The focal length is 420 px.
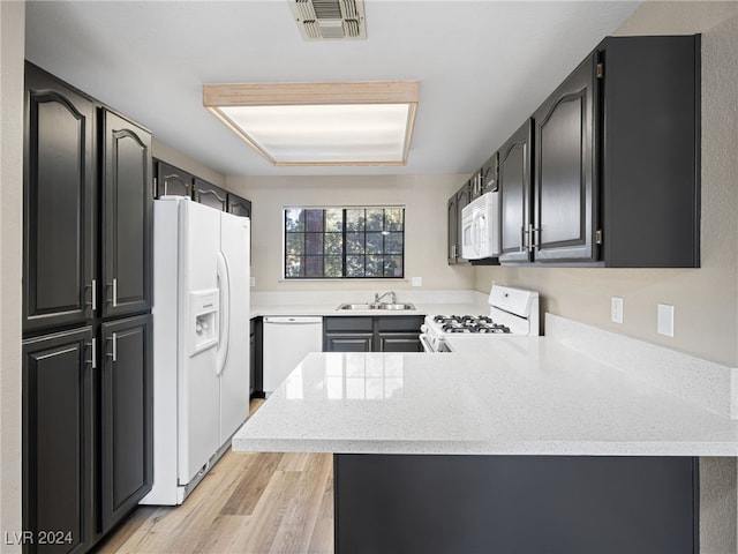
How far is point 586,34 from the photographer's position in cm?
182

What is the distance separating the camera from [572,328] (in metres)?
2.22

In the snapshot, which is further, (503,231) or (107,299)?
(503,231)

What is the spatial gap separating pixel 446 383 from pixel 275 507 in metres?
1.45

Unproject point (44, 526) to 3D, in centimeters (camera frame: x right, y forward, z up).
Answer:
(-120, 156, -92)

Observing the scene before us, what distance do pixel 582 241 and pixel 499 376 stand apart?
605mm

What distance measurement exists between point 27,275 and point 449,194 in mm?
3838

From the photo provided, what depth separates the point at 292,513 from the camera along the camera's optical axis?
2291mm

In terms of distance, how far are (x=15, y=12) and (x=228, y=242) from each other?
1672mm

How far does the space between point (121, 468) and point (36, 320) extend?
36.1 inches

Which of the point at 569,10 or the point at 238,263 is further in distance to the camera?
the point at 238,263

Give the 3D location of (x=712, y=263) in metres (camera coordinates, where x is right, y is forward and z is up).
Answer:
(1.02, 1.25, 0.04)

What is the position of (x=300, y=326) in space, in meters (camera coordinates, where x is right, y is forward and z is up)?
(-0.65, 3.97, -0.46)

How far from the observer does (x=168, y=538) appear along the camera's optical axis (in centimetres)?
206

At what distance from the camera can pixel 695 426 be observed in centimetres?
113

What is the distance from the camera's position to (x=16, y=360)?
141 centimetres

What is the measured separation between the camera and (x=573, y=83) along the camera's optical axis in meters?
1.42

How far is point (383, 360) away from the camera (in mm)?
1913

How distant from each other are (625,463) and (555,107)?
122 centimetres

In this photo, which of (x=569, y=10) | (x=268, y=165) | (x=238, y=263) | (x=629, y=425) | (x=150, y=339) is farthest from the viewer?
(x=268, y=165)

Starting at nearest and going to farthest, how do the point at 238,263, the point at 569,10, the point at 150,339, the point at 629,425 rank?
the point at 629,425, the point at 569,10, the point at 150,339, the point at 238,263

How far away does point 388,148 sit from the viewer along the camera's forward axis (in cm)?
338
